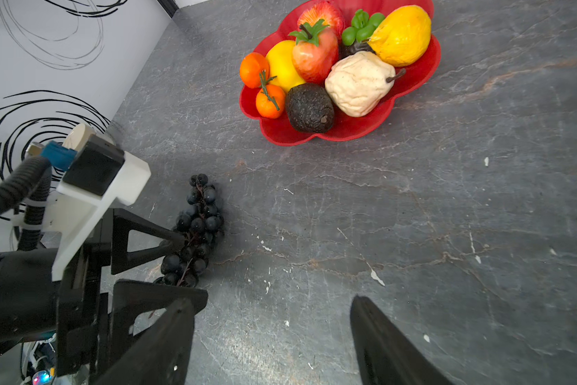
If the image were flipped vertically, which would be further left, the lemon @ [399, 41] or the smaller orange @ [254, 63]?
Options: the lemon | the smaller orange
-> the smaller orange
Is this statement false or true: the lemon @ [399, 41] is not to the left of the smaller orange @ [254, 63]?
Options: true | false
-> true
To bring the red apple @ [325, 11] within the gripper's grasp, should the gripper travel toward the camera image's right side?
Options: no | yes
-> yes
